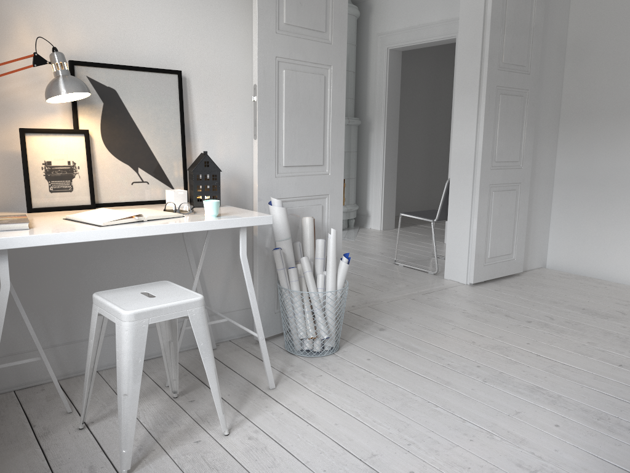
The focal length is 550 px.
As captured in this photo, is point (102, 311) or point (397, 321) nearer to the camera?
point (102, 311)

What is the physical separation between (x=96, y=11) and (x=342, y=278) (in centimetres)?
169

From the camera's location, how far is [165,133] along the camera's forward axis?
2531mm

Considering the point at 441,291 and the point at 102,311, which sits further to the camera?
the point at 441,291

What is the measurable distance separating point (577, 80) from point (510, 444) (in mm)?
3558

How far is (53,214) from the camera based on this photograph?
7.02ft

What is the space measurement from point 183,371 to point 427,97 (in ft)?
21.2

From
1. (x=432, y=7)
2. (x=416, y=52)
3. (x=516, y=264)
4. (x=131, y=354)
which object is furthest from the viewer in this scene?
(x=416, y=52)

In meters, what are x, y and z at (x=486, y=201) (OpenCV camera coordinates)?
(1.29, -0.25, 4.10)

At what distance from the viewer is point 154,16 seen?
2489 mm

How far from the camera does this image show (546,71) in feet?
14.6

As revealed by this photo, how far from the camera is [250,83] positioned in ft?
9.30

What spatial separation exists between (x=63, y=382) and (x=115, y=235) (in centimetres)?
98

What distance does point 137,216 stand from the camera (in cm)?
200

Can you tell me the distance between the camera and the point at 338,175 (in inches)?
126

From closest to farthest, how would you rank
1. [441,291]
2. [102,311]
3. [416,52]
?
1. [102,311]
2. [441,291]
3. [416,52]

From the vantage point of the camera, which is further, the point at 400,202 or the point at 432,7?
the point at 400,202

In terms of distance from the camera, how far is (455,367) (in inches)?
105

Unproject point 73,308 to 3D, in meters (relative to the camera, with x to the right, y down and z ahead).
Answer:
(-1.09, 0.33, 2.46)

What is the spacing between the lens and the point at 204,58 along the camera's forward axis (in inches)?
105

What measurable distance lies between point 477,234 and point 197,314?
274 centimetres

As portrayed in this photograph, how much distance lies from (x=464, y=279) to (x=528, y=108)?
142 centimetres

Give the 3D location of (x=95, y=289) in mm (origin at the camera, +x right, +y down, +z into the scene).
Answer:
(-1010, 253, 2505)
